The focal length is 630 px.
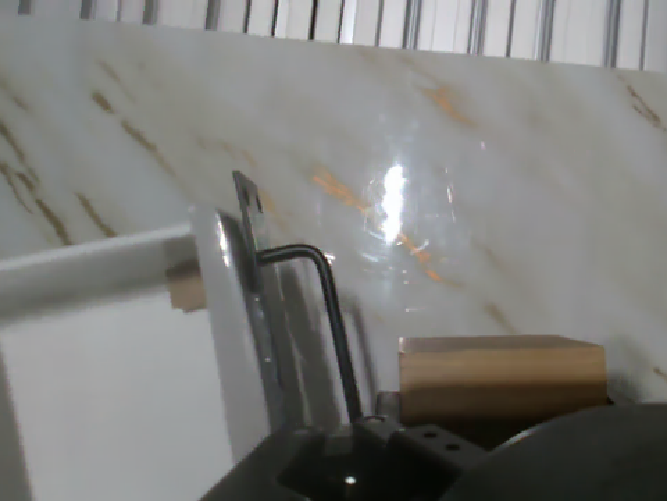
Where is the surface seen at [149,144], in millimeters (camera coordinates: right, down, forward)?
(-126, -73, 445)

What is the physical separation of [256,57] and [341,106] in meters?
0.068

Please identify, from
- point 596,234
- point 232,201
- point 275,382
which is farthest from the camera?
point 232,201

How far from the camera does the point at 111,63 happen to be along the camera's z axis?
45.2 cm

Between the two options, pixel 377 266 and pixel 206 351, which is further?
pixel 377 266

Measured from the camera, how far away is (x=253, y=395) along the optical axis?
23.5 centimetres

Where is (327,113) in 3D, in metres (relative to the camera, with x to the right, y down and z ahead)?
(-0.004, -0.094, 0.433)

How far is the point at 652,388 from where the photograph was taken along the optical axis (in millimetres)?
394

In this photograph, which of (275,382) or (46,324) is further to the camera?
(46,324)

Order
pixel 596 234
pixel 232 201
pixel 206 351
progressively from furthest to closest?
1. pixel 232 201
2. pixel 596 234
3. pixel 206 351

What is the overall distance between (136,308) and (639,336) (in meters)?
0.308

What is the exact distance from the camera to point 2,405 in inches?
12.82

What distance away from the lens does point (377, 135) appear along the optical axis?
428 mm

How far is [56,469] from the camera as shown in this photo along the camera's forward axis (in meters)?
0.324

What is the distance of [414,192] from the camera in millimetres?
422

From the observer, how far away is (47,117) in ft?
1.491

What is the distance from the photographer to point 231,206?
43.5 cm

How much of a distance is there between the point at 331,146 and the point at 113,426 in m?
0.219

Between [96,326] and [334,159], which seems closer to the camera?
[96,326]

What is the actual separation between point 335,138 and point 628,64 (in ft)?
0.672

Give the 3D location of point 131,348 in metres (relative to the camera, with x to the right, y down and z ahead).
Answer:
(-0.101, 0.049, 0.325)

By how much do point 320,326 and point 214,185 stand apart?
12.0 cm

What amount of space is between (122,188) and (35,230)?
66 mm
